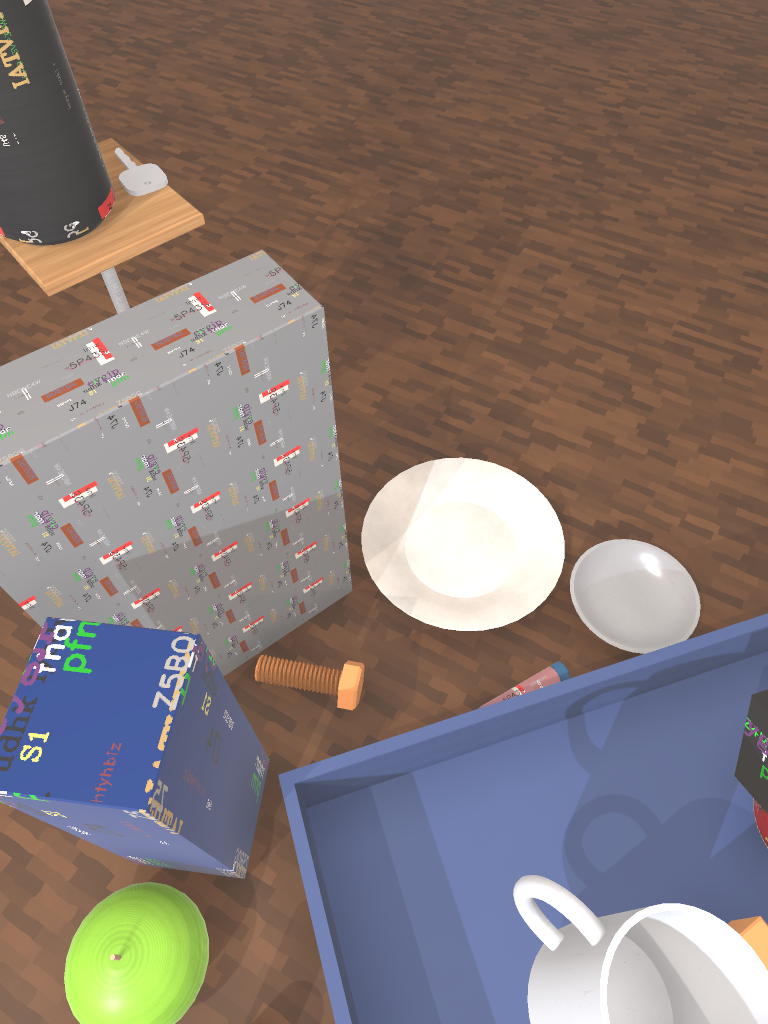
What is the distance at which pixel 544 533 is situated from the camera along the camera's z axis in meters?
0.580

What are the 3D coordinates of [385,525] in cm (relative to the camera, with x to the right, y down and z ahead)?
(0.1, 1.1, 58.8)

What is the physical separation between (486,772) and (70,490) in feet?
1.097

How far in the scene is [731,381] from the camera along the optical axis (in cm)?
69.4

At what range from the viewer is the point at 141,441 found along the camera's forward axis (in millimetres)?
315

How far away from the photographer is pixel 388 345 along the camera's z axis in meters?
0.726

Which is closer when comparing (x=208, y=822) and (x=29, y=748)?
(x=29, y=748)

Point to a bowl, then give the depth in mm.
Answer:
(634, 595), 560 mm

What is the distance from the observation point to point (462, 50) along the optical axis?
1.088 meters

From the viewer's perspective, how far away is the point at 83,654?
1.012 ft

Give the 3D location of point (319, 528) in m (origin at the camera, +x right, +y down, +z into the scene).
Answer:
(-0.043, 0.011, 0.466)

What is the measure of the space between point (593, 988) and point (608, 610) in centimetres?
29.8

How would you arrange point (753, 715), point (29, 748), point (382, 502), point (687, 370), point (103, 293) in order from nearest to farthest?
point (29, 748), point (753, 715), point (382, 502), point (687, 370), point (103, 293)

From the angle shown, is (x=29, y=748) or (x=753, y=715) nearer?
(x=29, y=748)

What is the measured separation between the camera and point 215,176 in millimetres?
901

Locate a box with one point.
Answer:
(134, 747)

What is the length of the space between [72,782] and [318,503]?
21.7 centimetres

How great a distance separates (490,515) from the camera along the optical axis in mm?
604

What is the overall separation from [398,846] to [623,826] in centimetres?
15.0
